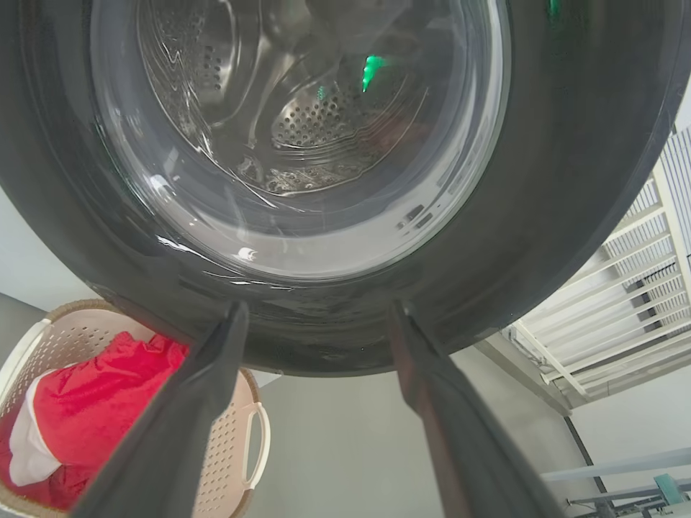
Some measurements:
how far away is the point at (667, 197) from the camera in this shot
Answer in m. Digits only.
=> 1.49
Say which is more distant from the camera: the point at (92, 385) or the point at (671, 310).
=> point at (671, 310)
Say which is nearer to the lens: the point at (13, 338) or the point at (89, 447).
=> point at (89, 447)
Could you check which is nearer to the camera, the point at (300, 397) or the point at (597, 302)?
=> point at (300, 397)
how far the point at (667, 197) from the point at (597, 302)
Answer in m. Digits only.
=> 0.64
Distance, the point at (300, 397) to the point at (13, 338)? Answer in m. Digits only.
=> 0.61
